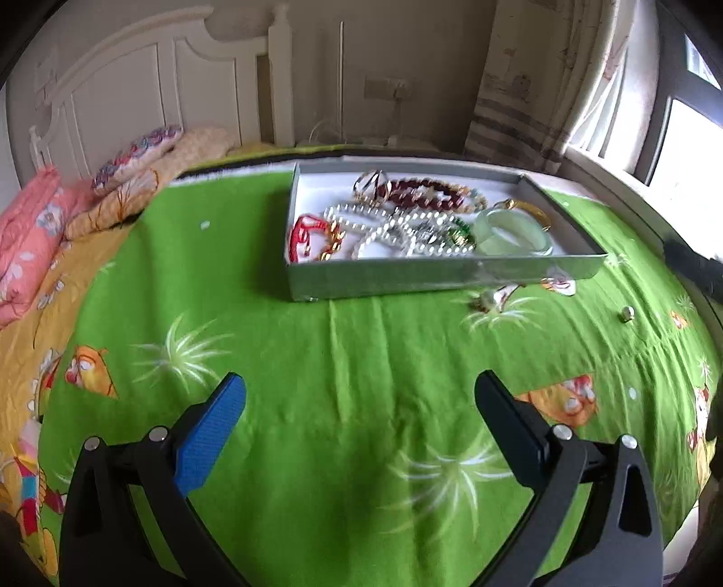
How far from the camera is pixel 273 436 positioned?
0.116 metres

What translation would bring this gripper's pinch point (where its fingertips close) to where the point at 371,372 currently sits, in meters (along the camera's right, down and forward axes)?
(0.006, 0.005, 0.012)

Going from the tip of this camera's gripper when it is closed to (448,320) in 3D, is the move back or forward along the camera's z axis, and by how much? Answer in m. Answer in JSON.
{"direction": "forward", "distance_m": 0.038}

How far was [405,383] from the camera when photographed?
0.138 meters

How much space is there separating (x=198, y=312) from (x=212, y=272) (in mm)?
39

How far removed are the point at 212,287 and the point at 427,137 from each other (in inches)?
41.47

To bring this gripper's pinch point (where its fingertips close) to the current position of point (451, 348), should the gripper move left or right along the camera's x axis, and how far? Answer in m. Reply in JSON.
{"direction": "right", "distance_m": 0.053}

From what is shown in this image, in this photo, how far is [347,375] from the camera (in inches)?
5.53

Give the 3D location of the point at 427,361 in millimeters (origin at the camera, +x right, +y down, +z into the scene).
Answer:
(37, 35, 148)

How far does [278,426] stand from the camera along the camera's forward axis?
4.69 inches

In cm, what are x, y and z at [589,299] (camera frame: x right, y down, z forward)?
(20.7, 0.2, 18.8)

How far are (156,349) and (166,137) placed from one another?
0.843 metres

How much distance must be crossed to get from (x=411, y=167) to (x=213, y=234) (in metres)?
0.219

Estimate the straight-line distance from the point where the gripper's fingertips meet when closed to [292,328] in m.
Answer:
0.052

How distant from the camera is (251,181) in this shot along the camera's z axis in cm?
30.2

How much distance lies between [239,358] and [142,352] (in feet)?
0.240

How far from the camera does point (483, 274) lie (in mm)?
177

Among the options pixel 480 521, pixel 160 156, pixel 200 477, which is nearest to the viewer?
pixel 200 477

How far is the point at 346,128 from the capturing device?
0.893 meters

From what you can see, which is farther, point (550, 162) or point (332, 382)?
point (550, 162)

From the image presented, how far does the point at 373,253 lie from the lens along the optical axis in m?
0.206

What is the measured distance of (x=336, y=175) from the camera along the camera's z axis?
0.906 feet

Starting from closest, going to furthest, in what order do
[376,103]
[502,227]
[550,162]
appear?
[502,227]
[550,162]
[376,103]

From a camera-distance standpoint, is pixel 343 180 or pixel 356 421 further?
pixel 343 180

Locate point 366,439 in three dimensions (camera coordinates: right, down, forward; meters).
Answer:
(0.003, 0.066, 0.117)

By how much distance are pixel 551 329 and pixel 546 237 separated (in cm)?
9.5

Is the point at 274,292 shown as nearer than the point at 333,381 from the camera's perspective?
No
